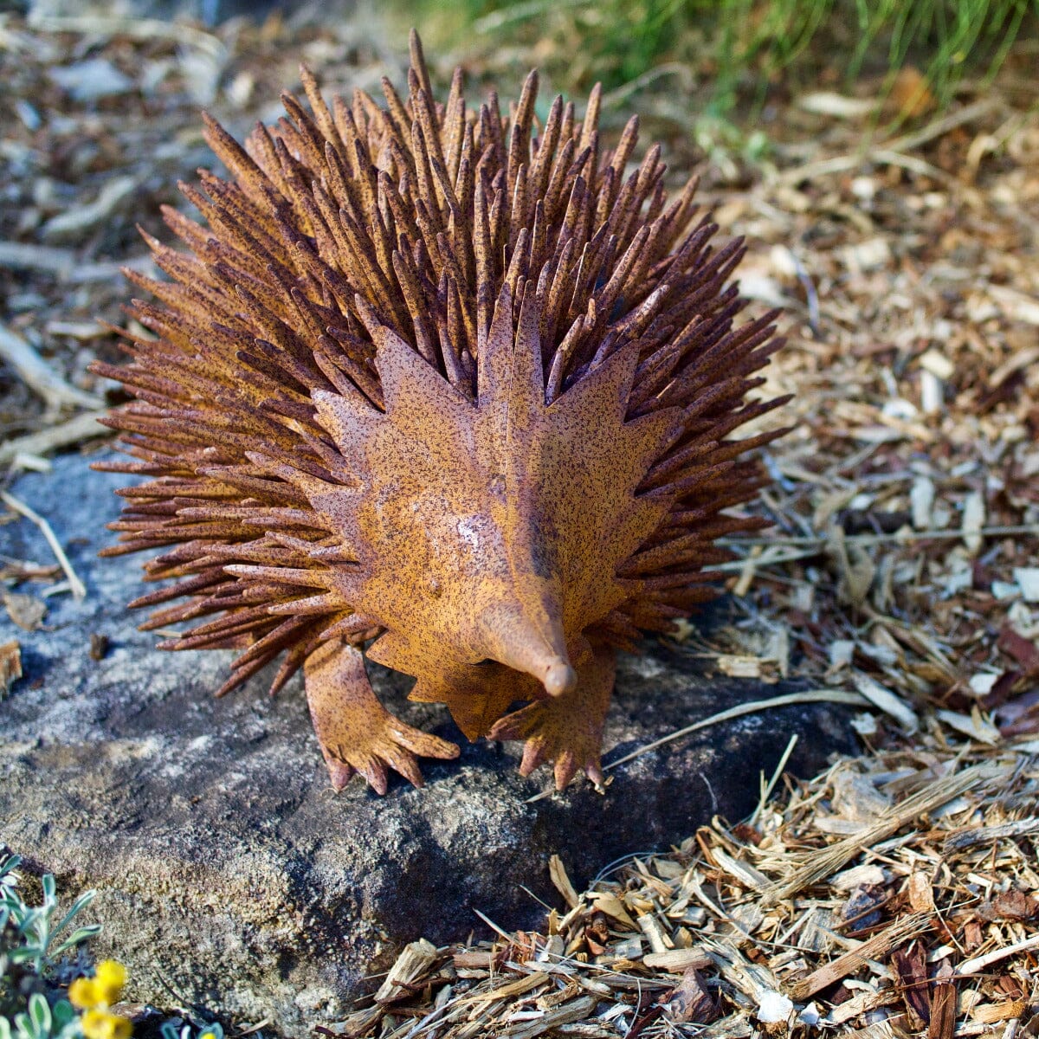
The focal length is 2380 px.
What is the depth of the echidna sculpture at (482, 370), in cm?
92.1
